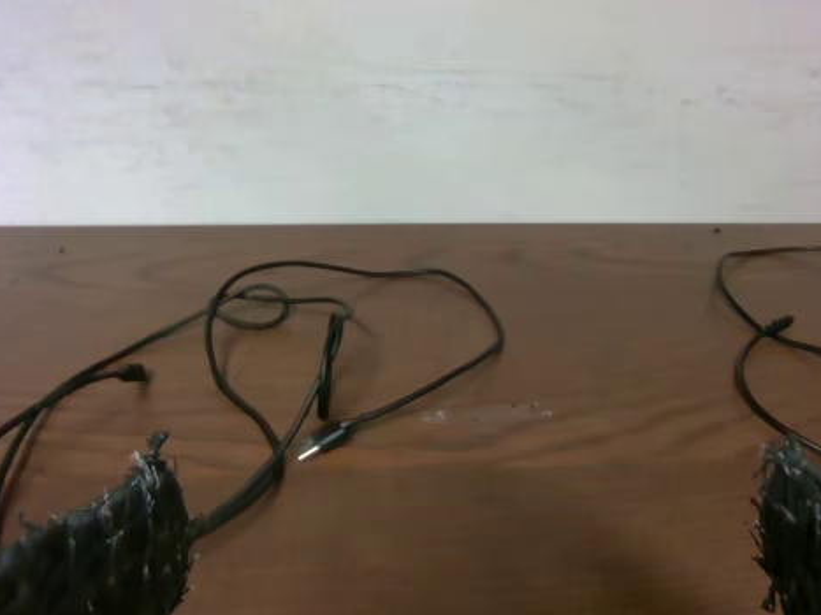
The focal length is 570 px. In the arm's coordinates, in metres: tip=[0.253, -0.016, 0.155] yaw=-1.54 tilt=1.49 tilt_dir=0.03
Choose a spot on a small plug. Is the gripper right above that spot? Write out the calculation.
Small plug: pixel (331, 436)
Spot straight below the gripper: below the picture
Offset right in the picture ≈ -0.079 m
Offset up in the picture ≈ 0.191 m
Picture right, in the arm's axes = (cos(yaw), sin(yaw)) = (cos(-1.54), sin(-1.54)) = (0.031, -1.000)
Picture up, in the arm's axes = (-sin(yaw), cos(yaw)) = (1.000, 0.031)
Move = offset right × picture right + offset up × picture up = -0.079 × (0.031, -1.000) + 0.191 × (1.000, 0.031) = (0.189, 0.085) m
Goal = tip + move = (0.253, -0.016) + (0.189, 0.085) = (0.442, 0.069) m
Length of the move = √(0.189² + 0.085²) = 0.207 m
Lined up (within 0.02 m)? 0.207 ≥ 0.02, so no
